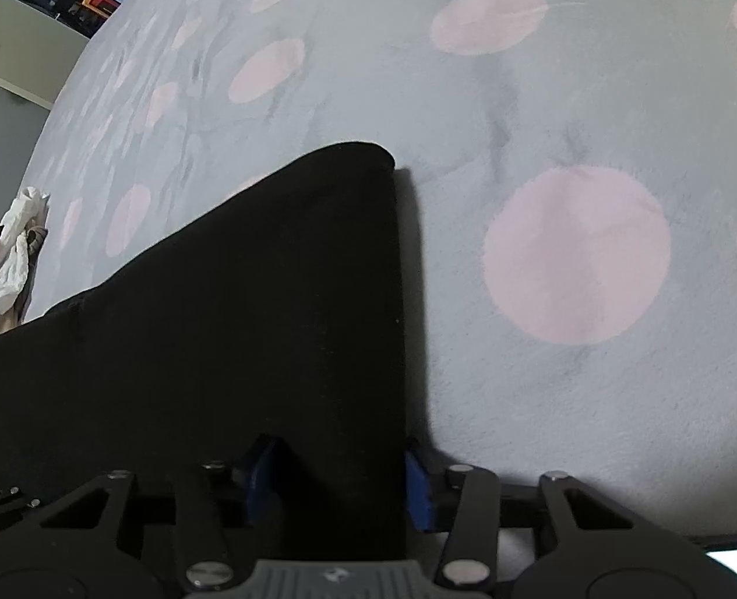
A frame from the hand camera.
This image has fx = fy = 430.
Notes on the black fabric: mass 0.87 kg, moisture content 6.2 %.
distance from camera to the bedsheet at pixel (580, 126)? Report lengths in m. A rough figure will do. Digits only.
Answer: 0.16
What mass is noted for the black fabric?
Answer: 0.87 kg
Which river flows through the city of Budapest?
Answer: The Danube
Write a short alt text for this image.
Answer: A robot gripper over black cloth on a grey sheet with pink polka dots.
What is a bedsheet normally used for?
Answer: It covers a mattress so that a person has a clean, soft layer to sleep on.
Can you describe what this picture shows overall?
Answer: A piece of folded black fabric lies on a grey surface covered with pale pink dots. The dark jaws of a gripper, with blue parts on their inner sides, reach in from the bottom edge. A crumpled white item and part of some pale furniture show at the left.
